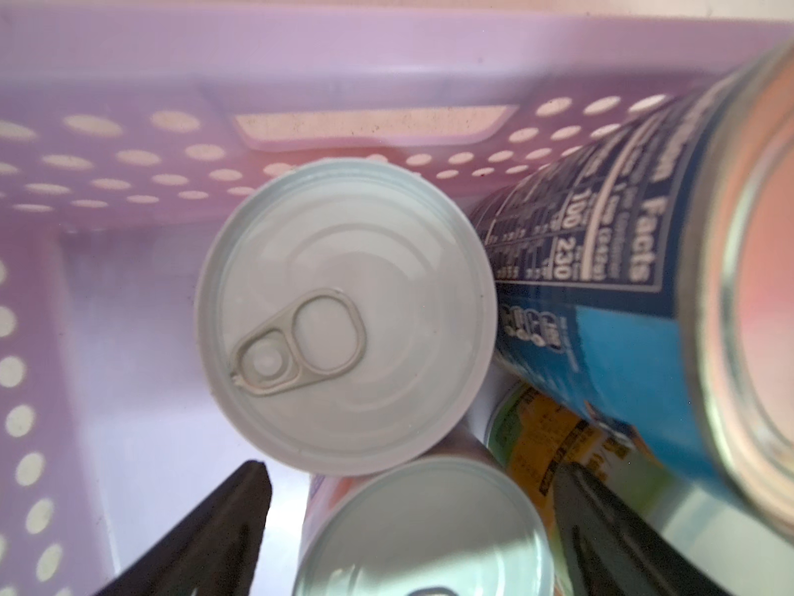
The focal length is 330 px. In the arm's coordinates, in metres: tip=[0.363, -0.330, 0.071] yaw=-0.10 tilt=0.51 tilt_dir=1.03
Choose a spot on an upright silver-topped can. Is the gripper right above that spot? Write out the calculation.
Upright silver-topped can: pixel (421, 530)
Spot straight below the gripper: (410, 481)
Offset right in the picture ≈ 0.002 m
Offset up in the picture ≈ -0.012 m
Picture right, in the arm's axes = (cos(yaw), sin(yaw)) = (cos(-0.10), sin(-0.10)) = (0.995, -0.100)
Picture up, in the arm's axes = (-sin(yaw), cos(yaw)) = (0.100, 0.995)
Move = offset right × picture right + offset up × picture up = 0.002 × (0.995, -0.100) + (-0.012) × (0.100, 0.995) = (0.001, -0.012) m
Target = tip + move = (0.363, -0.330) + (0.001, -0.012) = (0.364, -0.342) m
Length of the move = √(0.001² + (-0.012)²) = 0.012 m
Lined up (within 0.02 m)? 0.012 < 0.02, so yes
